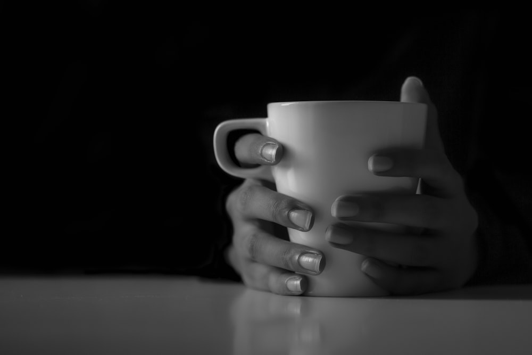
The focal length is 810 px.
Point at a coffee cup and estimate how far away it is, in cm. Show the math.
Pixel: (330, 169)
Endpoints: (323, 100), (342, 295)
Apparent span = √((342 − 323)² + (295 − 100)²) = 196 px
Real span ≈ 10.5 cm
Depth = focal length × real span / apparent span = 810 × 10.5 / 196 = 43.4 cm
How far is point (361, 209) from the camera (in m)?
0.428
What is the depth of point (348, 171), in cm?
43.1
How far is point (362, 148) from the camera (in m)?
0.426
